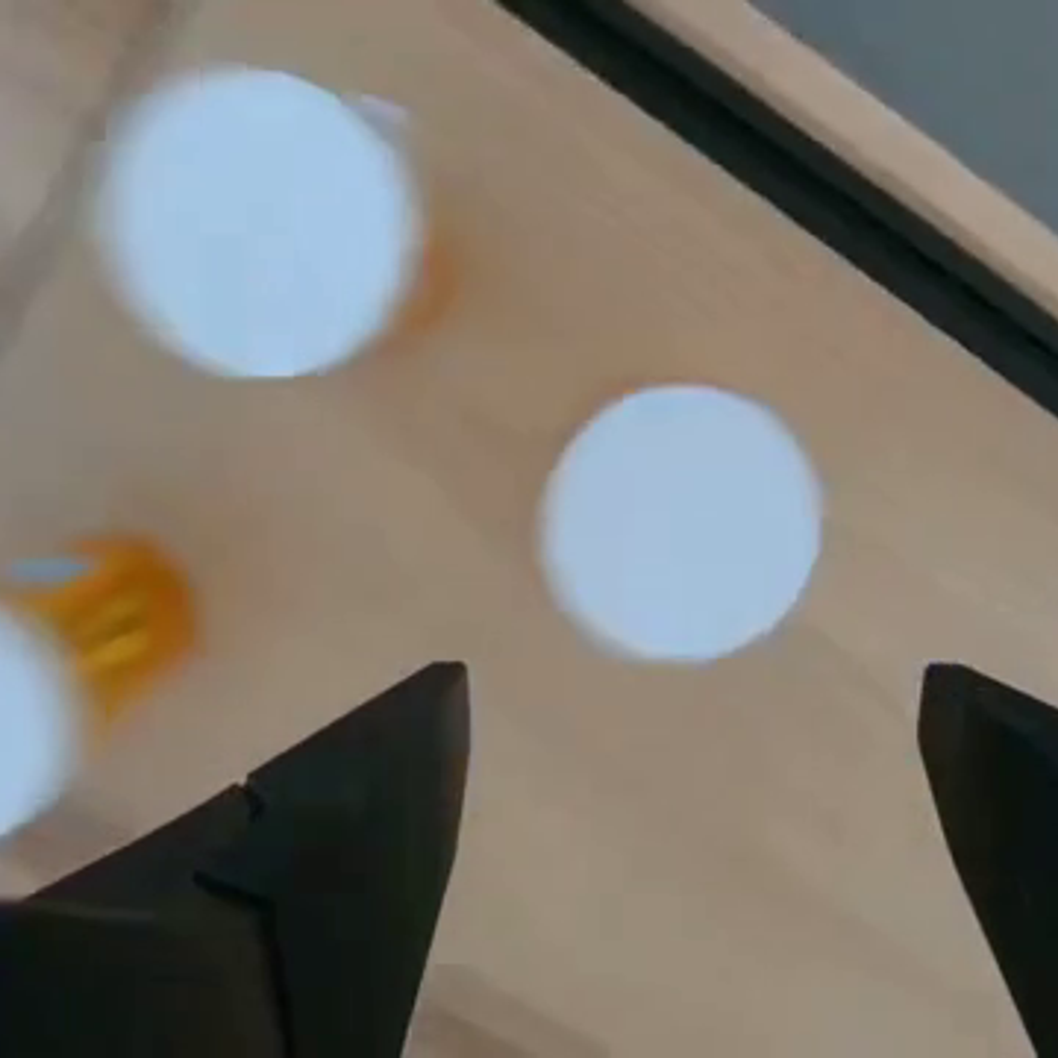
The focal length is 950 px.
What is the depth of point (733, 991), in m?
0.253
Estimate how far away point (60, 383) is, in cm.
22.2
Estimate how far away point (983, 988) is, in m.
0.252
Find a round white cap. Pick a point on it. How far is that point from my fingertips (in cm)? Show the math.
Where the fingertips would meet: pixel (709, 698), depth ≈ 10.9 cm
Round white cap: pixel (677, 530), depth ≈ 16.1 cm
Forward = object depth - fingertip depth = 16.1 - 10.9 = 5.2 cm
Right of the fingertips ≈ 0.0 cm
Down from the fingertips ≈ -2.0 cm
Distance = √(forward² + right² + down²) = √(5.2² + 0.0² + (-2.0)²) = 5.6 cm
